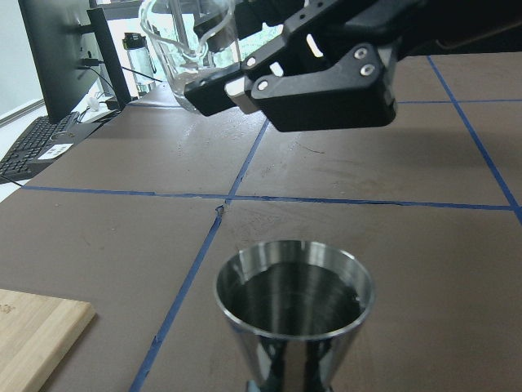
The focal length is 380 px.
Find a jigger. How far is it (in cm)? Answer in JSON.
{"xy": [296, 300], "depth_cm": 16.4}
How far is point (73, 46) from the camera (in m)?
0.94
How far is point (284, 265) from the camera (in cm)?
16.4
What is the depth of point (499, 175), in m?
0.57
